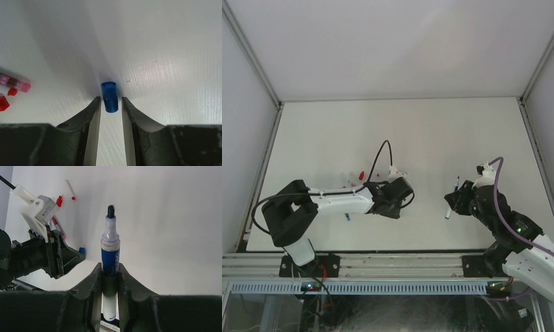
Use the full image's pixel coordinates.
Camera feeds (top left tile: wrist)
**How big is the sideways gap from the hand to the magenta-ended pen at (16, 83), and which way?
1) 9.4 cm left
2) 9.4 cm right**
1)

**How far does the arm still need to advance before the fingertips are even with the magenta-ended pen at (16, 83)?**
0.5 cm.

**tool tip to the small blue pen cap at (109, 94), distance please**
1.4 cm.

